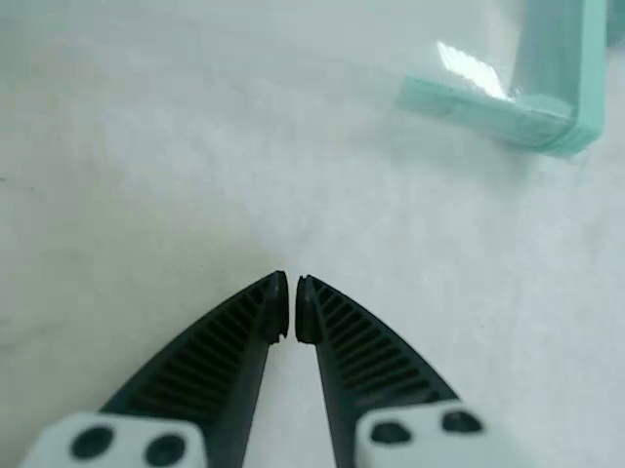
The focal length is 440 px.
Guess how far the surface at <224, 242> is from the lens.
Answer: 6.7 inches.
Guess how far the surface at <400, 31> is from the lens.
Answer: 7.8 inches.
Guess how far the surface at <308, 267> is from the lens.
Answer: 7.0 inches.
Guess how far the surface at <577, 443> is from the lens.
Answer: 7.6 inches.
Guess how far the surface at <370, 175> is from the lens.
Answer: 7.4 inches.
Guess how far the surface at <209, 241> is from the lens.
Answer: 6.7 inches.
